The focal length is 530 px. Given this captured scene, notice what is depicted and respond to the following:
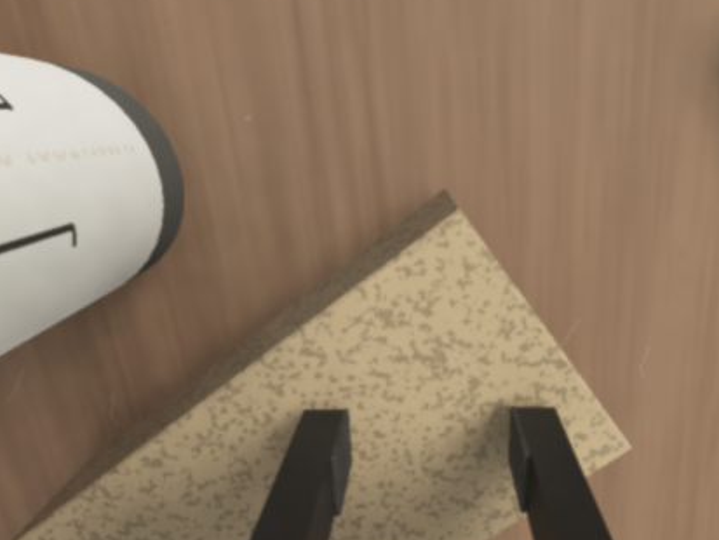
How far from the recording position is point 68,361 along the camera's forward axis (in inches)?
7.18

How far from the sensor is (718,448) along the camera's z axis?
17.3 cm

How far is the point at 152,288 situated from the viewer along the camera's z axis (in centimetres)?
17.4

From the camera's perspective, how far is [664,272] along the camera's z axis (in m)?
0.159

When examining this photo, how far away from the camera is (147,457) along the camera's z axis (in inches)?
5.53

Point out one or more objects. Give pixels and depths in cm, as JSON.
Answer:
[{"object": "box", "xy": [411, 431], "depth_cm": 13.3}]

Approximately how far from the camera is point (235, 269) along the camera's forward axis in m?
0.170

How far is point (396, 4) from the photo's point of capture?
148mm
